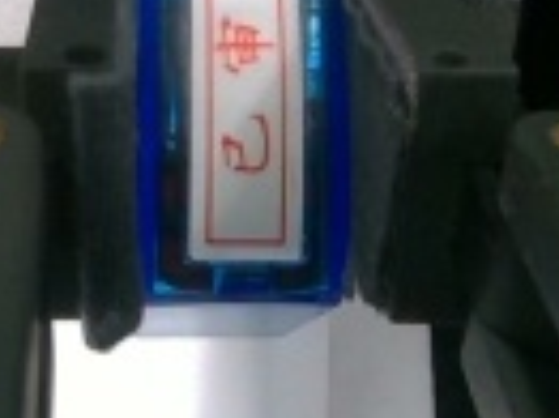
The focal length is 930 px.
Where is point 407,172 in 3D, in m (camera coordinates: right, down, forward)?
(0.012, -0.004, 0.090)

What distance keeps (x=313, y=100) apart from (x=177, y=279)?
24 mm

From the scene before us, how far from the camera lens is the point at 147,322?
0.107 m

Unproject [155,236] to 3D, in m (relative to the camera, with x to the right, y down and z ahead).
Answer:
(-0.013, 0.003, 0.100)

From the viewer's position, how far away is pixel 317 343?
289mm

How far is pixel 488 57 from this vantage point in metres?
0.088

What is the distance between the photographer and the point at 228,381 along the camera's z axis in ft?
0.905

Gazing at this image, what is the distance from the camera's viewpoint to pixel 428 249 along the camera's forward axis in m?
0.095

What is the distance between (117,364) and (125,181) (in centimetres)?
19.1

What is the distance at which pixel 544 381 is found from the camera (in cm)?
8.4

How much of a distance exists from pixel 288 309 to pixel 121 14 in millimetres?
37

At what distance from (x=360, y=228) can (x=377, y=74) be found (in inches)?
0.66

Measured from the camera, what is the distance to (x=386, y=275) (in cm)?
9.7

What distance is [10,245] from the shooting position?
0.066 metres

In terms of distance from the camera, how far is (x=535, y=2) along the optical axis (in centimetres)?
46.9

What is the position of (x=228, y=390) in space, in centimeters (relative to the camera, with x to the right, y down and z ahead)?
(-1.6, 5.1, 27.4)
